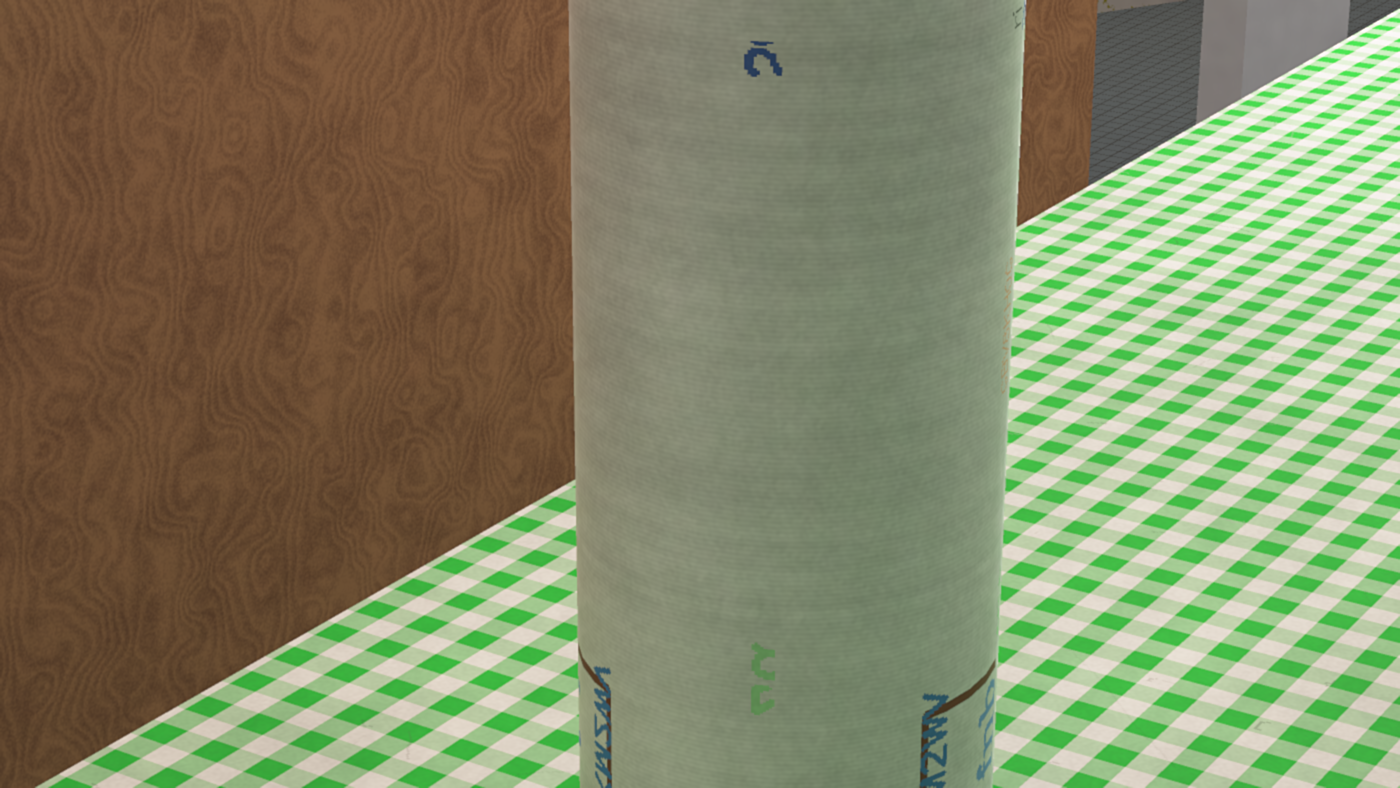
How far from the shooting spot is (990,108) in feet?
1.115

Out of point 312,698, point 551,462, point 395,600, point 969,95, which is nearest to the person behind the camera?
point 969,95

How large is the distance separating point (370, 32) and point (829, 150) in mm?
483

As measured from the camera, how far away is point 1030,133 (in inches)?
45.38

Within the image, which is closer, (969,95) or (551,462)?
(969,95)

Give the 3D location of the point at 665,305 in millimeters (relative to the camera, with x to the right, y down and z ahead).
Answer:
(-4, -10, 342)

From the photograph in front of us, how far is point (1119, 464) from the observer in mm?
524

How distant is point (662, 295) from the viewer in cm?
34.2

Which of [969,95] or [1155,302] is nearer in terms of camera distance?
[969,95]

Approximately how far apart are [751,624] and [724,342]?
3.5cm

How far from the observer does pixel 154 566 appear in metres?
0.767

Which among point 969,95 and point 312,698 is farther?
point 312,698

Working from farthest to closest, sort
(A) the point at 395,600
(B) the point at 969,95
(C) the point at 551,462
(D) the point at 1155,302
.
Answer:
(C) the point at 551,462
(D) the point at 1155,302
(A) the point at 395,600
(B) the point at 969,95

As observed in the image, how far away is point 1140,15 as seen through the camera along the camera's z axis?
4.333m

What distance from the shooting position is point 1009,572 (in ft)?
1.583

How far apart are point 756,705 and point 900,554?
0.025m

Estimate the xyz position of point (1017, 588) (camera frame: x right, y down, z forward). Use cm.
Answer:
(5.0, 3.1, 47.7)

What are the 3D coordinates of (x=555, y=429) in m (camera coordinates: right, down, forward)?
(-0.044, 0.011, 0.913)

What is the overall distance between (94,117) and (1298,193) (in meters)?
0.282

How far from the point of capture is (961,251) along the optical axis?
0.342 metres

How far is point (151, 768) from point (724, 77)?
15.0 cm

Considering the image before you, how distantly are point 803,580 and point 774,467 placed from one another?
0.015 metres

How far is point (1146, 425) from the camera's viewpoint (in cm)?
54.1
